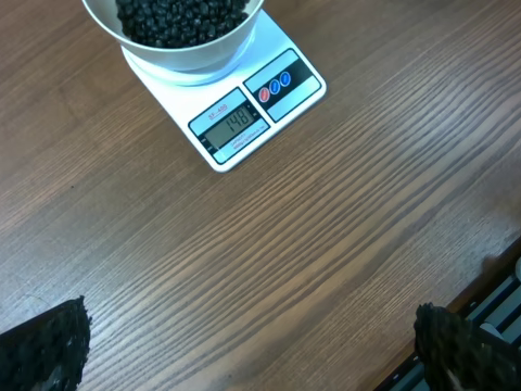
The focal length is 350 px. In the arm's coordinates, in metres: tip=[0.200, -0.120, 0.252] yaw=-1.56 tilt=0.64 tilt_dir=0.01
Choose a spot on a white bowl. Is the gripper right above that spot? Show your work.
White bowl: at (188, 59)
Going straight down, the gripper lands at: (257, 277)
Offset right in the image ≈ -0.063 m
Offset up in the image ≈ 0.185 m
Image right, in the arm's axes = (cos(yaw), sin(yaw)) = (cos(-1.56), sin(-1.56)) = (0.011, -1.000)
Image up, in the arm's axes = (-sin(yaw), cos(yaw)) = (1.000, 0.011)
Move = offset right × image right + offset up × image up = -0.063 × (0.011, -1.000) + 0.185 × (1.000, 0.011) = (0.184, 0.065) m
Target = tip + move = (0.200, -0.120) + (0.184, 0.065) = (0.384, -0.055) m
Length of the move = √(0.184² + 0.065²) = 0.195 m
Lined up (within 0.02 m)? 0.195 ≥ 0.02, so no
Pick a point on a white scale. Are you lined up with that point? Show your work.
White scale: at (231, 106)
Going straight down, the gripper lands at: (257, 277)
Offset right in the image ≈ -0.030 m
Offset up in the image ≈ 0.171 m
Image right, in the arm's axes = (cos(yaw), sin(yaw)) = (cos(-1.56), sin(-1.56)) = (0.011, -1.000)
Image up, in the arm's axes = (-sin(yaw), cos(yaw)) = (1.000, 0.011)
Move = offset right × image right + offset up × image up = -0.030 × (0.011, -1.000) + 0.171 × (1.000, 0.011) = (0.171, 0.032) m
Target = tip + move = (0.200, -0.120) + (0.171, 0.032) = (0.371, -0.088) m
Length of the move = √(0.171² + 0.032²) = 0.174 m
Lined up (within 0.02 m)? 0.174 ≥ 0.02, so no
